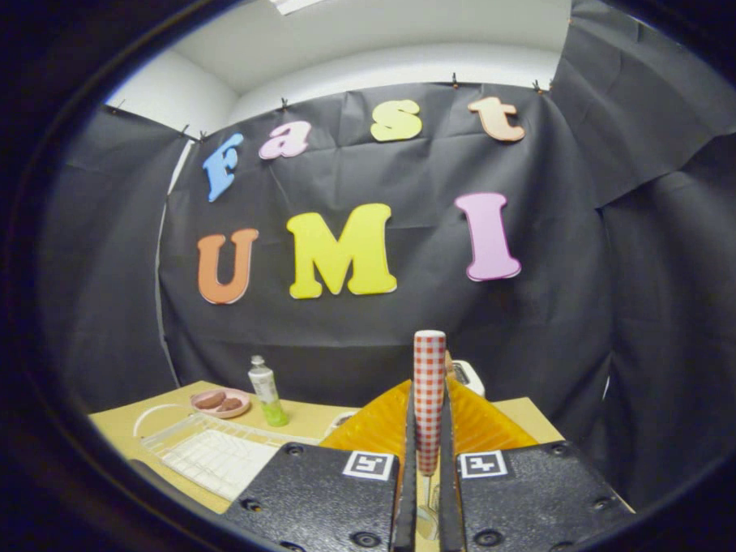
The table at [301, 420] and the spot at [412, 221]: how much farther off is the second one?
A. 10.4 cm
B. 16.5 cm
B

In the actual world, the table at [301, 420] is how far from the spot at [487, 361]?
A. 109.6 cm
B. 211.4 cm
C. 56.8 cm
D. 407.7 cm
C

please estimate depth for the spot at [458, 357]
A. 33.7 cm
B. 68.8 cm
B

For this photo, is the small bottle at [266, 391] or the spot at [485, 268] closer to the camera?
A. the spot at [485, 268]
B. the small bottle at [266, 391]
B

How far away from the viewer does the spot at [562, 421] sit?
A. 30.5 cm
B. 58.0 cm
B

